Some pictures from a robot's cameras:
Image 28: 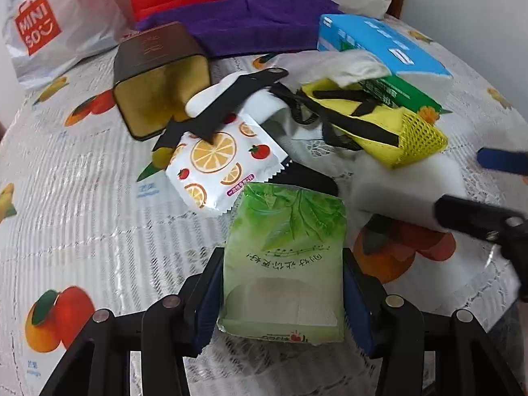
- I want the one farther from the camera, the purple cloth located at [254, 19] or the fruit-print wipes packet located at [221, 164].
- The purple cloth.
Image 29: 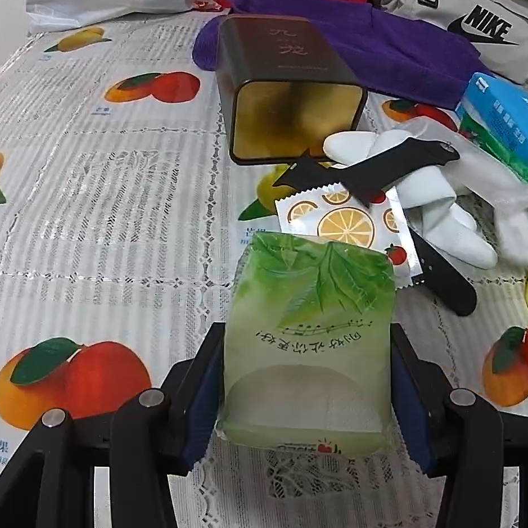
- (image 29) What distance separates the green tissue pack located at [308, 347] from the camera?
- 9.9 cm.
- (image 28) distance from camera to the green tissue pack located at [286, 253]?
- 10.3 cm.
